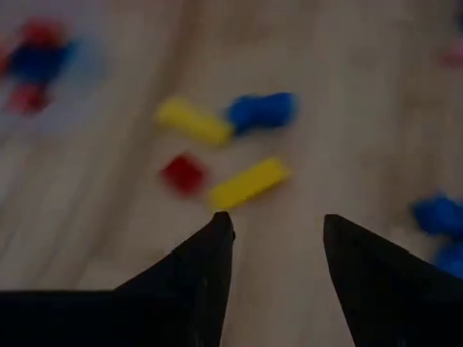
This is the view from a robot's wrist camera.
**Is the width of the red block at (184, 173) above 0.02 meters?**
Yep.

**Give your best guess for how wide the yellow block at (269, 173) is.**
0.024 meters.

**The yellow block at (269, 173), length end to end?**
0.078 meters.

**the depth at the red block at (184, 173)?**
0.287 meters.

